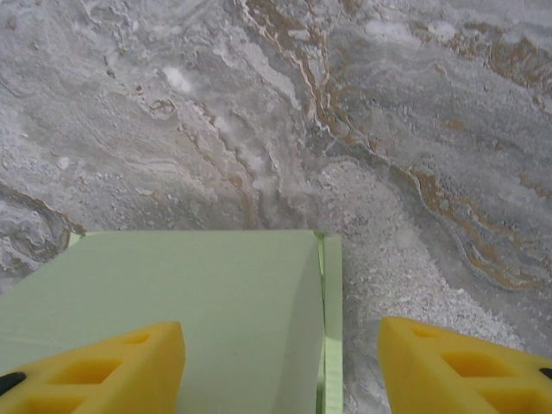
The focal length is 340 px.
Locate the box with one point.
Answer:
(198,302)

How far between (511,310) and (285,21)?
9.21 inches

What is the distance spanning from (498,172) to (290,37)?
163 mm

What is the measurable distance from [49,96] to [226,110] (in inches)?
6.65

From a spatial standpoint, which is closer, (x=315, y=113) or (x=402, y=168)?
(x=402, y=168)

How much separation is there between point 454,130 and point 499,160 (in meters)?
0.030

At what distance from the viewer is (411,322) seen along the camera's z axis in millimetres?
86

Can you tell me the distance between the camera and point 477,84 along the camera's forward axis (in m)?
0.202

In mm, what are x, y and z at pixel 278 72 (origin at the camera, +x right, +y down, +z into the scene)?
(1, -95, 237)

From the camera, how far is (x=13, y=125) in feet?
0.956

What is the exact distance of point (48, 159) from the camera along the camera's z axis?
0.274 m

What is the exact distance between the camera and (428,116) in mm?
206

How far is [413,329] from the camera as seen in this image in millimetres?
81

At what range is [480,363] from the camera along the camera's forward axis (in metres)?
0.071

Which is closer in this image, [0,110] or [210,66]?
[210,66]

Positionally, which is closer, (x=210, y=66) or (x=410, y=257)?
(x=410, y=257)

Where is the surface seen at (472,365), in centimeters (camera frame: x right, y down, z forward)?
(4.2, 3.4, 7.2)

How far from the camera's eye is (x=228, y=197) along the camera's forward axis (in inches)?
8.96
